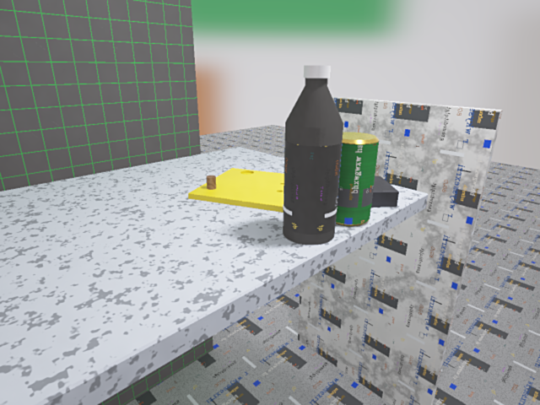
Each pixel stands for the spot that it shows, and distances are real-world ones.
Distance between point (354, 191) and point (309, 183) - 9.0 cm
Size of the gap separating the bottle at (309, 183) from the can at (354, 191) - 1.2 cm
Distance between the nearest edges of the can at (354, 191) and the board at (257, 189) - 5.3 cm
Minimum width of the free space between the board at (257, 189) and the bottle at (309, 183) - 3.7 cm
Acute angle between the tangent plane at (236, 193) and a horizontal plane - 0°
